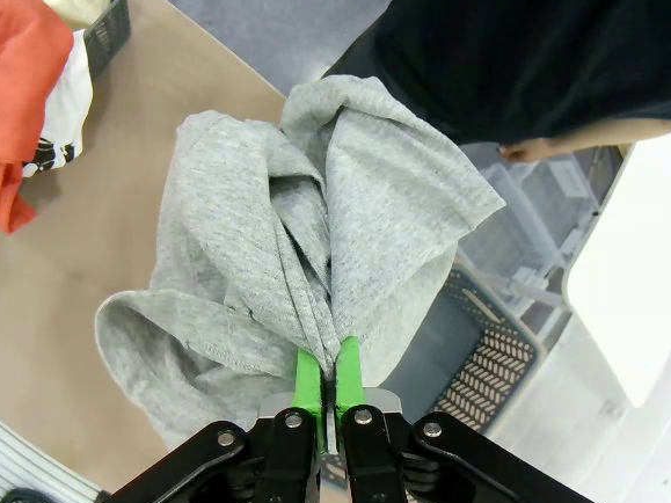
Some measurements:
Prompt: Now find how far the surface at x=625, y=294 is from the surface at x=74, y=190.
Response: ~102 centimetres

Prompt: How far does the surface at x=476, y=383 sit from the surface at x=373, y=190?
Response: ~52 centimetres

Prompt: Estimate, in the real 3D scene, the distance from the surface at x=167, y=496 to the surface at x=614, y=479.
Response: ~173 centimetres

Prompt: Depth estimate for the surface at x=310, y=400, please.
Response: ~12 centimetres

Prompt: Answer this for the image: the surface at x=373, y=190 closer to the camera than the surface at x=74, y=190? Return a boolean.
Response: true

